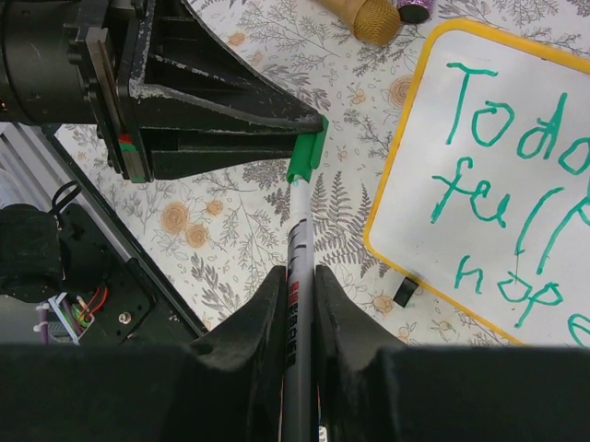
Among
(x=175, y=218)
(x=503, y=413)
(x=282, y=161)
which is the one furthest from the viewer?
(x=175, y=218)

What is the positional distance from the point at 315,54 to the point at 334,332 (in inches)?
17.26

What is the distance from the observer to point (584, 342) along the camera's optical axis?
27.9 cm

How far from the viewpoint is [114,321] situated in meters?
0.48

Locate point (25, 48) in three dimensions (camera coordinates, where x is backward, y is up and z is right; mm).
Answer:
(-171, 73, -115)

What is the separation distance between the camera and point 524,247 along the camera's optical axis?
0.895ft

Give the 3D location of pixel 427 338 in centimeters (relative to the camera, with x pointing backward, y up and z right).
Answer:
(-36.2, -10.8, 12.2)

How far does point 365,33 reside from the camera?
0.41 m

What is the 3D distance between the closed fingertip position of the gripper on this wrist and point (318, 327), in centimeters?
4.4

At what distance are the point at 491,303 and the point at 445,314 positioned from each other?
5.4cm

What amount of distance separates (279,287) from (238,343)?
43 millimetres

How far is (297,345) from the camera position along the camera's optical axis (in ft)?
0.36

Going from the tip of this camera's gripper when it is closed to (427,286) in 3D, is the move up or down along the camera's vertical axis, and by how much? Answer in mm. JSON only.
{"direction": "down", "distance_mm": 39}

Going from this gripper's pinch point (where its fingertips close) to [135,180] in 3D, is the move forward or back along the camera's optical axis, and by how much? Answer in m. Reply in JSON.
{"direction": "forward", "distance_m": 0.054}

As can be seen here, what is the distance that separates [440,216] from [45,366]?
303 millimetres

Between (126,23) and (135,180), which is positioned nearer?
(126,23)

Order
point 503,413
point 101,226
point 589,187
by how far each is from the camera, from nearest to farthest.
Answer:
point 503,413 → point 589,187 → point 101,226

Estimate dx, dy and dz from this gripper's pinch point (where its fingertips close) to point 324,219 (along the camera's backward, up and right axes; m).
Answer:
(-0.271, 0.021, 0.029)

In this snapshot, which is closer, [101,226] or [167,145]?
[167,145]

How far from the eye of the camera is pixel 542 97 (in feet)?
0.72

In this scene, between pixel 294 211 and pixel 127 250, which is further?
pixel 127 250

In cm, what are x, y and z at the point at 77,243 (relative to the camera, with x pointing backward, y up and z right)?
(-46.9, -2.6, -25.4)

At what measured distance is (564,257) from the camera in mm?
258

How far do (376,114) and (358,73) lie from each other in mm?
56

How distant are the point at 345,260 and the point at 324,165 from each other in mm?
106

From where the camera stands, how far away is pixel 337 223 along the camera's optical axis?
414 mm

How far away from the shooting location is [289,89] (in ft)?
1.53
